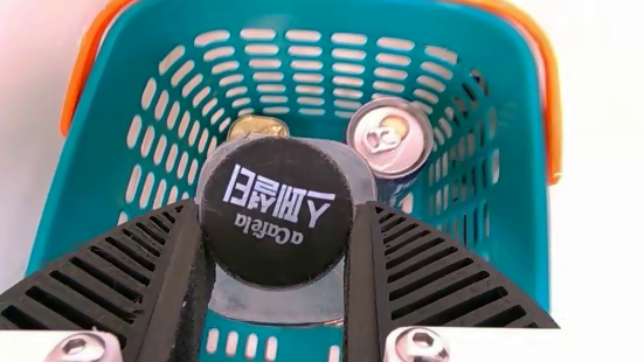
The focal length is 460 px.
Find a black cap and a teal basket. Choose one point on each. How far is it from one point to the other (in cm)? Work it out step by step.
Black cap: pixel (276, 211), depth ≈ 11.3 cm
Teal basket: pixel (195, 57), depth ≈ 35.6 cm
Gap in the image plane ≈ 12.8 cm
Depth gap = 35.6 - 11.3 = 24.3 cm
Distance = √(gap in the image plane² + depth gap²) = √(12.8² + 24.3²) = 27.5 cm
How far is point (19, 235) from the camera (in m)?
0.400
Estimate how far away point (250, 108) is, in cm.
43.7
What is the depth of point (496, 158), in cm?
27.6
